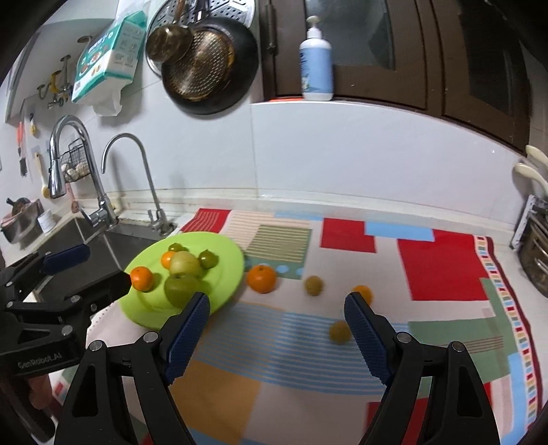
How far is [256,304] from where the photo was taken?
27.2cm

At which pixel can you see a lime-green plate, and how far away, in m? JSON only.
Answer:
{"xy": [225, 274], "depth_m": 0.306}

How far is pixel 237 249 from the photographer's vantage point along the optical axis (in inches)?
13.48

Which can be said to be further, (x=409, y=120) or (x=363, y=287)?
(x=409, y=120)

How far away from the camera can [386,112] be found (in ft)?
0.977

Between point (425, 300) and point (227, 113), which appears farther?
point (227, 113)

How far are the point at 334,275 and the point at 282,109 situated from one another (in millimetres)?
310

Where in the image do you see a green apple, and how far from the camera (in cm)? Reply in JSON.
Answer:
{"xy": [180, 285], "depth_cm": 24.1}

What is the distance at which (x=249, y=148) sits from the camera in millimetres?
407

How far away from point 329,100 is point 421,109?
0.213 metres

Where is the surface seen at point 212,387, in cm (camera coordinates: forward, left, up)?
(17.3, 6.8, -16.1)

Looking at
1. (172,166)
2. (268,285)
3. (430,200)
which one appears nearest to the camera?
(268,285)

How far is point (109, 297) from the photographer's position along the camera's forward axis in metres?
0.094

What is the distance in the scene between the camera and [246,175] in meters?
0.446

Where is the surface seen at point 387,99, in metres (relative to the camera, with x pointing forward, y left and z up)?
(0.332, -0.233, 0.286)

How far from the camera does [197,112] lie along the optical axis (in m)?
0.369

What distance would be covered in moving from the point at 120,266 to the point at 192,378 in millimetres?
347

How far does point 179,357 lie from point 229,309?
20.4cm

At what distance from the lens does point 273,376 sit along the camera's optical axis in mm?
187
